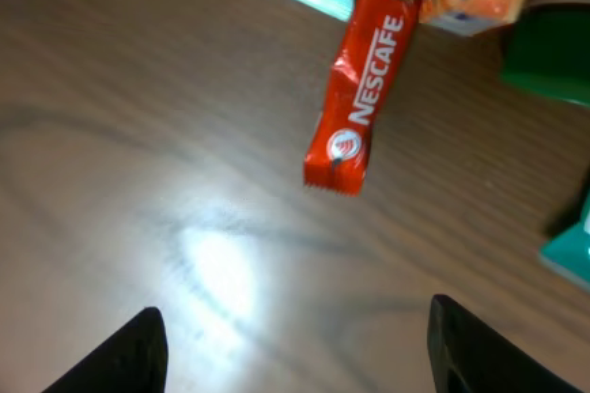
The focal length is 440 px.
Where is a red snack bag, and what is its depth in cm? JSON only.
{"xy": [382, 22], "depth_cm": 18.4}
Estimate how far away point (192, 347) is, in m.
0.242
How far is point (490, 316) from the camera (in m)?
0.218
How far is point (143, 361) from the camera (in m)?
0.086
